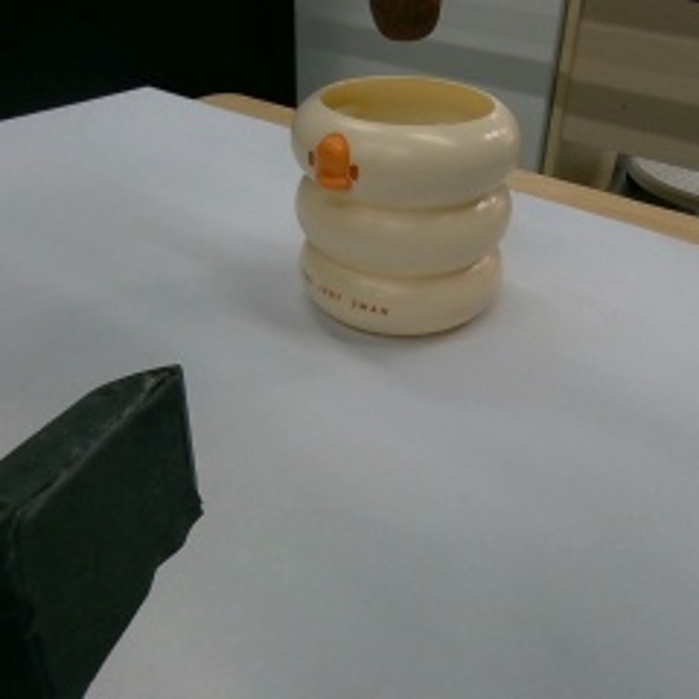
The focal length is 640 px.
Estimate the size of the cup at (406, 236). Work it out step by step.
True size: about 12.8 cm
Endpoints: (406, 77), (406, 336)
Apparent size = 336 - 77 = 259 px
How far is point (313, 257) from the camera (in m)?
0.301
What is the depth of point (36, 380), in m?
0.265
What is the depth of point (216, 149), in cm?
49.4
